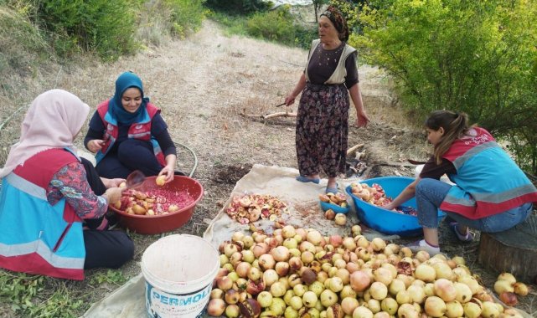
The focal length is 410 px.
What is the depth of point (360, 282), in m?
2.369
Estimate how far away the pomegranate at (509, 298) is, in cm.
257.8
